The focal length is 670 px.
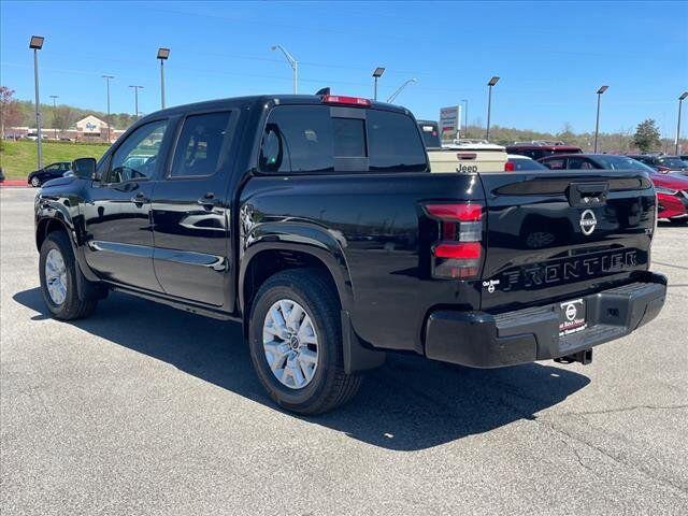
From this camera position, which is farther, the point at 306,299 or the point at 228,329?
the point at 228,329

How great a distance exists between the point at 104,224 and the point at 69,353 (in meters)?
1.13

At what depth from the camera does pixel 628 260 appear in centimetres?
419

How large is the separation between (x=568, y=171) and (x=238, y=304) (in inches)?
91.7

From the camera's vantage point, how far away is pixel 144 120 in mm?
5578

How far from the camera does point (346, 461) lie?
140 inches

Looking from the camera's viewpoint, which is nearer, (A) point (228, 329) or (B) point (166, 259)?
(B) point (166, 259)

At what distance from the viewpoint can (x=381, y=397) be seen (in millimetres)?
4523

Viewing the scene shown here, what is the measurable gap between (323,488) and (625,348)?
3.44 meters

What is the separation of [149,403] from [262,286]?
108 cm

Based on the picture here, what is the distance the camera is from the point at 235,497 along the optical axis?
3.18 meters

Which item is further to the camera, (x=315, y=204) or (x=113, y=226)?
(x=113, y=226)

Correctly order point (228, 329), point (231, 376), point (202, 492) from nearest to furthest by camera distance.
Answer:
point (202, 492) → point (231, 376) → point (228, 329)

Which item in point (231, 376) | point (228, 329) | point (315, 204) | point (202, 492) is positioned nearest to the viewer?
point (202, 492)

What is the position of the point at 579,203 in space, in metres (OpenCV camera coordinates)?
(1.30, -0.30, 3.70)

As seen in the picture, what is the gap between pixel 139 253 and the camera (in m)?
5.42

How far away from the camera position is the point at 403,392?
15.1ft

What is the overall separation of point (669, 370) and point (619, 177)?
1.89m

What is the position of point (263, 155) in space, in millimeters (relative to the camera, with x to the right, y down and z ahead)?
(-546, -699, 4559)

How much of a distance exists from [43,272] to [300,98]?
3676 millimetres

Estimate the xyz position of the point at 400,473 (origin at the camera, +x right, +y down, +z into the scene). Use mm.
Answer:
(287, 1096, 3402)

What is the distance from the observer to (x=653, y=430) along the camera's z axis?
3.92m

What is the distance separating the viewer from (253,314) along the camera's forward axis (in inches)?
173
